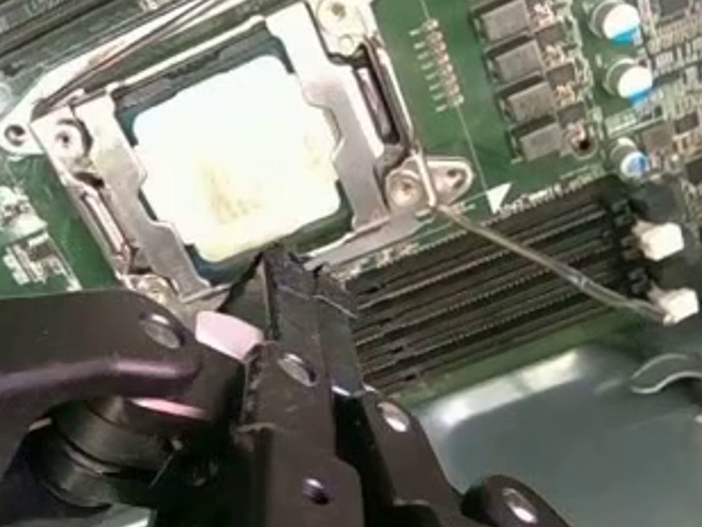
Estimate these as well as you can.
Roughly how far is point [332, 246] from the cpu cover seen at [112, 182] in the actual scene?

58 mm.

How far off is the cpu cover seen at [112, 182] from whoever took this picture?

218 mm.

Give me the difference in range between point [669, 344] and point [232, 55], the first being farther.

43 mm.

Estimate how far from the lens point [539, 216] is.

240 mm.

Point [332, 246]: more than 100 mm from the lens or not?

Yes.

how far away is point [653, 110] from point [228, 459]

170 mm.

